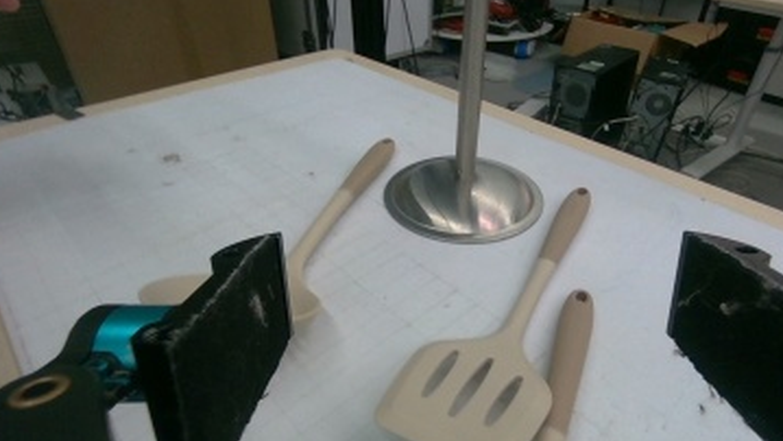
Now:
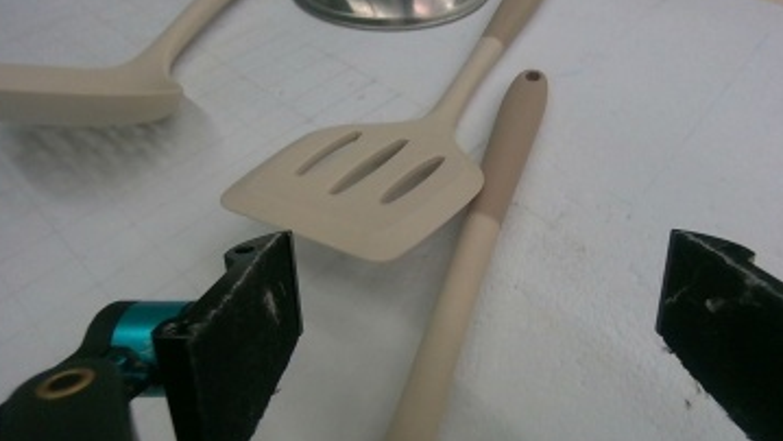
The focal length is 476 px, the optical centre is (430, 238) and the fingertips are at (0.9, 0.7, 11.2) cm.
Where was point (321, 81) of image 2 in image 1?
[415, 289]
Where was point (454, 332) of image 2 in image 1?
out of view
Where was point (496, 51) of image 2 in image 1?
[550, 270]
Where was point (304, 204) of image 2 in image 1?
[433, 425]
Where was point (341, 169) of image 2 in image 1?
[452, 390]
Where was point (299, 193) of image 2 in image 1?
[428, 414]
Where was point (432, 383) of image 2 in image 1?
out of view
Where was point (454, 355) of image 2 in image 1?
out of view
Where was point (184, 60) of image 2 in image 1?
[309, 263]
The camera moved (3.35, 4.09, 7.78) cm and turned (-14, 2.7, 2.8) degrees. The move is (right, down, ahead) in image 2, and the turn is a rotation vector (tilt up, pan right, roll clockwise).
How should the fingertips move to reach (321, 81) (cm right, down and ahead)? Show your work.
In image 1: (415, 289)
Lens distortion: small
Corrected for the turn = (415, 289) rotated by (14, -2.7, -2.8) degrees = (392, 173)
Disparity in y = 173 - 81 = 92 px
Pixels from centre = 173 - 238 = -65 px
Depth = (focal length · move down - pixels from centre · move ahead) / disparity = (476 · 4.09 - (-65) · 7.78) / 92 = (1946.84 - (-505.7)) / 92 = 2452.54 / 92 = 26.7 cm
Right of the camera = (x - centre x) · depth / focal length = (321 - 430) · 26.7 / 476 = -6.1 cm
Down from the camera = (y - centre y) · depth / focal length = (81 - 238) · 26.7 / 476 = -8.8 cm
From the fingertips = (right, down, depth) - fingertips = (-6.1, -8.8, 26.7) - (0.9, 0.7, 11.2) = (-7.0, -9.5, 15.5) cm
Between the fingers? no
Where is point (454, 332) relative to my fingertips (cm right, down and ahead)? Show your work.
In image 1: out of view, so can't triangulate
Estimated depth ≈ 16.1 cm
Right of the camera = (x - centre x) · depth / focal length = (454 - 430) · 16.1 / 476 = 0.8 cm
Down from the camera = (y - centre y) · depth / focal length = (332 - 238) · 16.1 / 476 = 3.2 cm
From the fingertips = (right, down, depth) - fingertips = (0.8, 3.2, 16.1) - (0.9, 0.7, 11.2) = (-0.1, 2.5, 4.9) cm
Between the fingers? no
